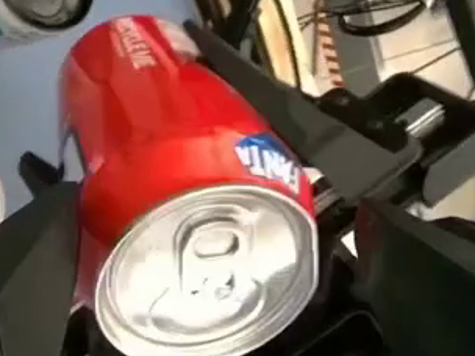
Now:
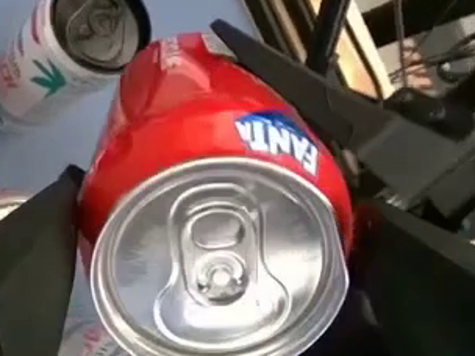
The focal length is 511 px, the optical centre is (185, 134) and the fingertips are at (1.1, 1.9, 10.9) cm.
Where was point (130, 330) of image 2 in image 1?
[122, 330]
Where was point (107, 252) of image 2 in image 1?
[113, 268]
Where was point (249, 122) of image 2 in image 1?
[246, 147]
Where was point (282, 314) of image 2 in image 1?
[255, 309]
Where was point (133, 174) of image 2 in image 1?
[143, 197]
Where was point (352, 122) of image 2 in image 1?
[306, 129]
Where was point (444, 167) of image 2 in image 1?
[381, 175]
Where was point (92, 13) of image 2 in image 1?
out of view
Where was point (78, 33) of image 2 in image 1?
out of view
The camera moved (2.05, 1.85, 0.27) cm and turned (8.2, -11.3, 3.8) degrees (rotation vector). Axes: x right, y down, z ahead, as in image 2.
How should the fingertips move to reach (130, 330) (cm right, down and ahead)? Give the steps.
Match in image 1: (122, 330)
Lens distortion: small
With the camera's turn undone = (122, 330) rotated by (-8.2, 11.3, -3.8) degrees = (239, 420)
Parallax in x = 239 - 130 = 109 px
Pixels from centre = 239 - 185 = 54 px
Depth = (focal length * move right - pixels from centre * move ahead) / parallax = (511 * 2.05 - 54 * 0.27) / 109 = (1047.55 - 14.58) / 109 = 1032.97 / 109 = 9.5 cm
Right of the camera = (x - centre x) * depth / focal length = (130 - 185) * 9.5 / 511 = -1.0 cm
Down from the camera = (y - centre y) * depth / focal length = (330 - 134) * 9.5 / 511 = 3.6 cm
From the fingertips = (right, down, depth) - fingertips = (-1.0, 3.6, 9.5) - (1.1, 1.9, 10.9) = (-2.1, 1.7, -1.4) cm
Is that point where the fingertips would close? maybe
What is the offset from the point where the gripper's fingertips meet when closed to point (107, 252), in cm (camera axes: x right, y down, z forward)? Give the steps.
Match in image 1: (113, 268)
Lens distortion: small
With the camera's turn undone = (113, 268) rotated by (-8.2, 11.3, -3.8) degrees = (225, 350)
Parallax in x = 225 - 107 = 118 px
Pixels from centre = 225 - 185 = 40 px
Depth = (focal length * move right - pixels from centre * move ahead) / parallax = (511 * 2.05 - 40 * 0.27) / 118 = (1047.55 - 10.8) / 118 = 1036.75 / 118 = 8.8 cm
Right of the camera = (x - centre x) * depth / focal length = (107 - 185) * 8.8 / 511 = -1.3 cm
Down from the camera = (y - centre y) * depth / focal length = (252 - 134) * 8.8 / 511 = 2.0 cm
From the fingertips = (right, down, depth) - fingertips = (-1.3, 2.0, 8.8) - (1.1, 1.9, 10.9) = (-2.4, 0.1, -2.1) cm
Is that point where the fingertips would close? maybe
